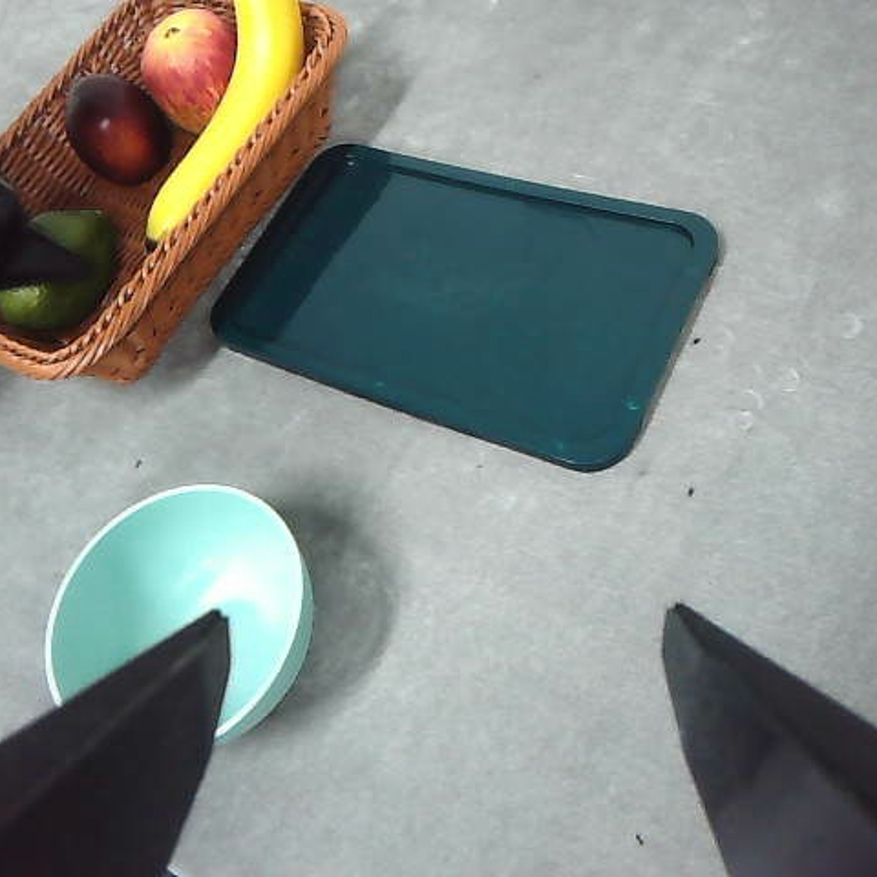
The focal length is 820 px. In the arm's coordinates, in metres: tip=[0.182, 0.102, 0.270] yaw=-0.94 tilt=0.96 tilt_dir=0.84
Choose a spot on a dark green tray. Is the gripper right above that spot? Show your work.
Dark green tray: at (468, 302)
Where the gripper would land: (616, 834)
Offset right in the image ≈ -0.053 m
Offset up in the image ≈ 0.270 m
Image right, in the arm's axes = (cos(yaw), sin(yaw)) = (cos(-0.94), sin(-0.94)) = (0.590, -0.808)
Image up, in the arm's axes = (-sin(yaw), cos(yaw)) = (0.808, 0.590)
Move = offset right × image right + offset up × image up = -0.053 × (0.590, -0.808) + 0.270 × (0.808, 0.590) = (0.187, 0.202) m
Goal = tip + move = (0.182, 0.102) + (0.187, 0.202) = (0.369, 0.304) m
Length of the move = √(0.187² + 0.202²) = 0.275 m
Lined up (within 0.02 m)? 0.275 ≥ 0.02, so no
